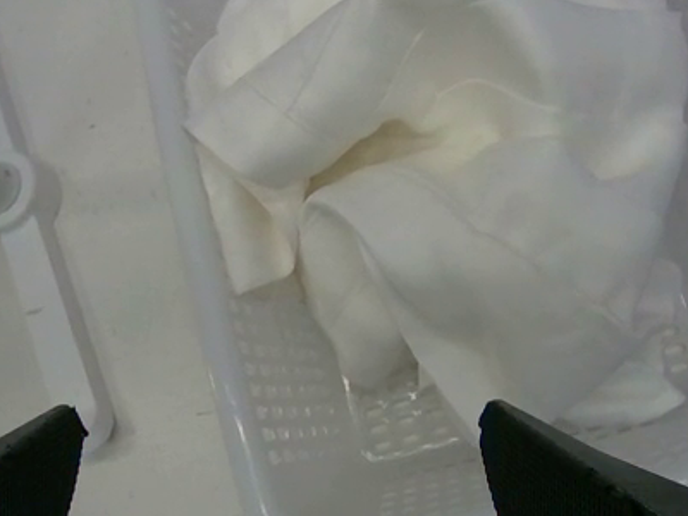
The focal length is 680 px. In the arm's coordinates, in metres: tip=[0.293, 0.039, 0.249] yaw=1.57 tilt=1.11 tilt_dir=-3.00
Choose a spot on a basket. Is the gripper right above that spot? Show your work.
Basket: at (355, 480)
Where the gripper would land: (402, 441)
Offset right in the image ~ -0.021 m
Offset up in the image ~ -0.020 m
Image right, in the arm's axes = (cos(yaw), sin(yaw)) = (cos(1.57), sin(1.57)) = (0.001, 1.000)
Image up, in the arm's axes = (-sin(yaw), cos(yaw)) = (-1.000, 0.001)
Move = offset right * image right + offset up * image up = -0.021 * (0.001, 1.000) + (-0.020) * (-1.000, 0.001) = (0.020, -0.021) m
Goal = tip + move = (0.293, 0.039) + (0.020, -0.021) = (0.313, 0.018) m
Length of the move = sqrt(0.020**2 + (-0.021)**2) = 0.029 m
Lined up (within 0.02 m)? 0.029 >= 0.02, so no
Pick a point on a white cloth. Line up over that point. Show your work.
White cloth: at (436, 116)
Where the gripper would land: (402, 441)
Offset right in the image ~ 0.031 m
Offset up in the image ~ 0.143 m
Image right, in the arm's axes = (cos(yaw), sin(yaw)) = (cos(1.57), sin(1.57)) = (0.001, 1.000)
Image up, in the arm's axes = (-sin(yaw), cos(yaw)) = (-1.000, 0.001)
Move = offset right * image right + offset up * image up = 0.031 * (0.001, 1.000) + 0.143 * (-1.000, 0.001) = (-0.143, 0.031) m
Goal = tip + move = (0.293, 0.039) + (-0.143, 0.031) = (0.150, 0.070) m
Length of the move = sqrt((-0.143)**2 + 0.031**2) = 0.146 m
Lined up before moving (within 0.02 m)? 0.146 >= 0.02, so no
